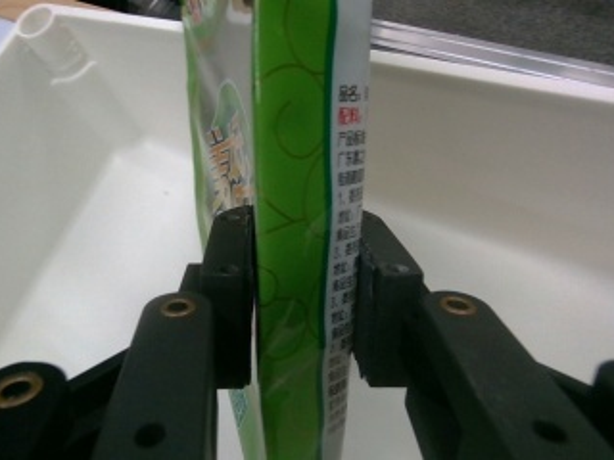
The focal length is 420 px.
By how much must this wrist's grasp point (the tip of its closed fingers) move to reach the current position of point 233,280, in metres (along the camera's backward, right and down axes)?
(0.038, -0.012, 0.003)

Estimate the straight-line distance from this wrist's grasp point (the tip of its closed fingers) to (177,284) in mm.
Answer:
110

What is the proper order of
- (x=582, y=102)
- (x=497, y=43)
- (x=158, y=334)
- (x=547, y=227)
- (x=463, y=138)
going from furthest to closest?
(x=497, y=43)
(x=547, y=227)
(x=463, y=138)
(x=582, y=102)
(x=158, y=334)

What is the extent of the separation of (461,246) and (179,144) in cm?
15.1

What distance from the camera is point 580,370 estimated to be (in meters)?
0.161

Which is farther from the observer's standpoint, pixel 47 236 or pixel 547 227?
pixel 47 236

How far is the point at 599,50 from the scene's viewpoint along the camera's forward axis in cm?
102.7

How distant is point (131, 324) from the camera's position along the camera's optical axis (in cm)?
19.6

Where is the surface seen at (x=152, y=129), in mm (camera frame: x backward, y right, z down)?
(-223, -85, -55)

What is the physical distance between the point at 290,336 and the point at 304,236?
0.019 metres

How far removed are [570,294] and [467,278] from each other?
0.123ft

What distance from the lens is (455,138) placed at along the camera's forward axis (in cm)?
14.4

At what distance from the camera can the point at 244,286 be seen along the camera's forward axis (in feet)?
0.250

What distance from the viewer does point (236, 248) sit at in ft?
0.279

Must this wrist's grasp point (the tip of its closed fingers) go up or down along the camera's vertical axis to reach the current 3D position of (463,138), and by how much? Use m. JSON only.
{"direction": "up", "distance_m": 0.036}

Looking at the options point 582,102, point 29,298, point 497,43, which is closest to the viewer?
point 582,102

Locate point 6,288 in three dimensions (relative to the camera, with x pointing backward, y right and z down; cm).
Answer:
(-19.3, -14.9, 2.9)

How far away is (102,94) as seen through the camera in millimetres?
199

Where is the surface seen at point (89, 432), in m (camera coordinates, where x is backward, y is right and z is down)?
(-0.058, -0.032, 0.029)

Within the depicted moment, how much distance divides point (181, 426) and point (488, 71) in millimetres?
120

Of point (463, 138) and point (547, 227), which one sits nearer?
point (463, 138)

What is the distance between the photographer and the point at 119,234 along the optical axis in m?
0.216

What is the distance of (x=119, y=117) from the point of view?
21.6 cm

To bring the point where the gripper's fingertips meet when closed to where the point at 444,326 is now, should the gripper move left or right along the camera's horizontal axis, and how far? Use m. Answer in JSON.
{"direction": "right", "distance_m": 0.023}

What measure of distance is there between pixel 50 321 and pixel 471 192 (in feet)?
0.679

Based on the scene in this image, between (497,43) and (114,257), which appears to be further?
(497,43)

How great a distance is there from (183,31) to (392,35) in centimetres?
114.0
